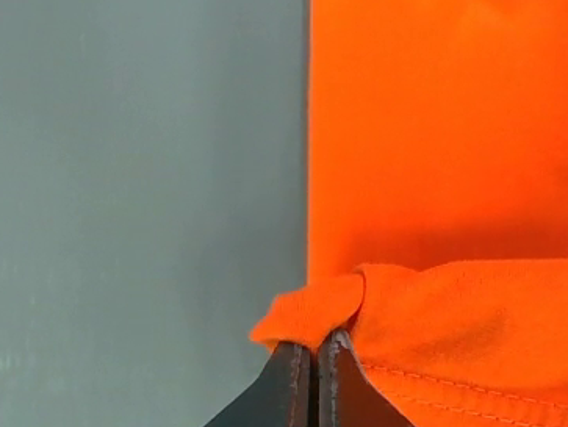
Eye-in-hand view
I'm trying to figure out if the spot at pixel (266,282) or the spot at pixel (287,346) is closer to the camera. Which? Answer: The spot at pixel (287,346).
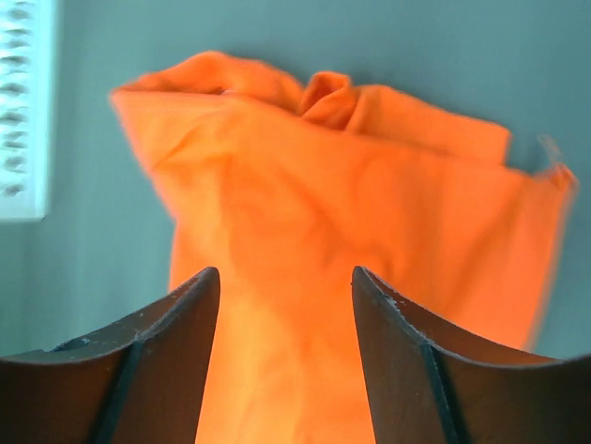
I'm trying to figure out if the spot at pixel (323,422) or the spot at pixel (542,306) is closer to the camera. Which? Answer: The spot at pixel (542,306).
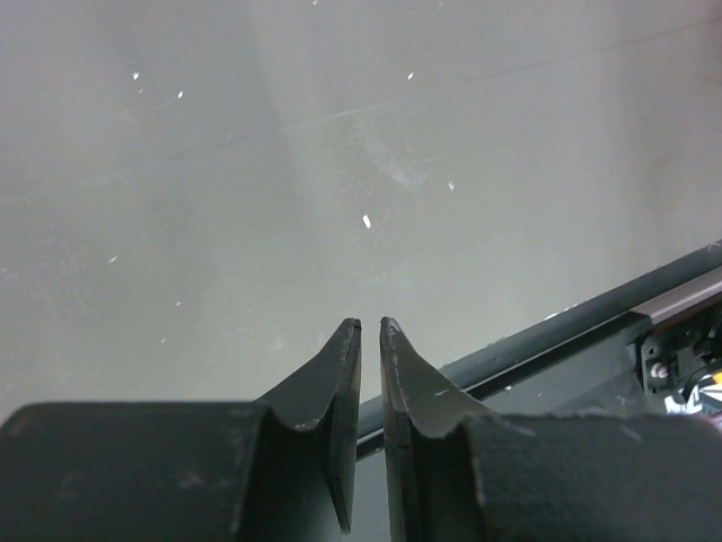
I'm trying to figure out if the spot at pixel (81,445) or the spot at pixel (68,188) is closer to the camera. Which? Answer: The spot at pixel (81,445).
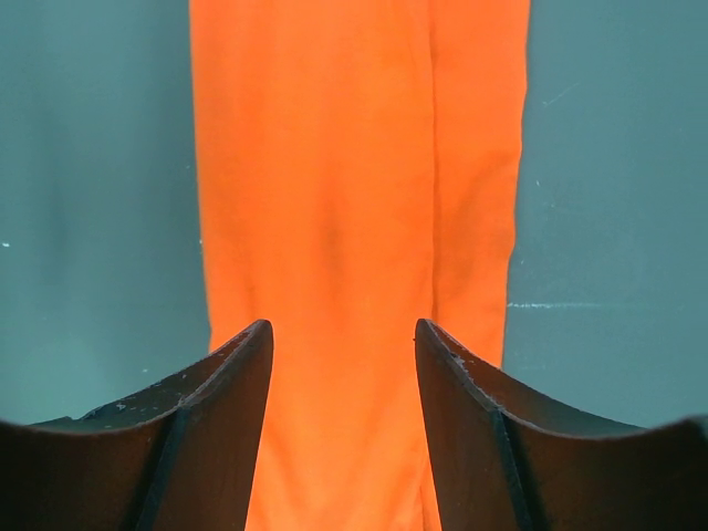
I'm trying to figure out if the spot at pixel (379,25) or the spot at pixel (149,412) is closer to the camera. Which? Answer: The spot at pixel (149,412).
